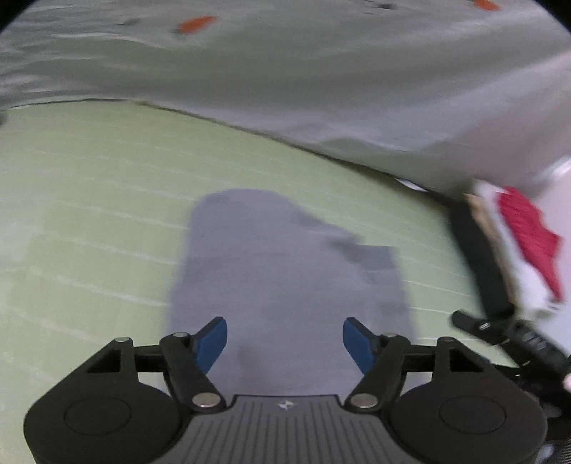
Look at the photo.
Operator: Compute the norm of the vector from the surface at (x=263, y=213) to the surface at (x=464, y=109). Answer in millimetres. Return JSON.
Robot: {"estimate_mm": 408}
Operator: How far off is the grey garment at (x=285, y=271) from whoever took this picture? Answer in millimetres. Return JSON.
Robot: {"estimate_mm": 291}
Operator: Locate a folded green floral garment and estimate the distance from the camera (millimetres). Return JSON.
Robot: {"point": null, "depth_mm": null}
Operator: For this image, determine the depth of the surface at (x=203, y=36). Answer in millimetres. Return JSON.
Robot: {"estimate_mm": 294}
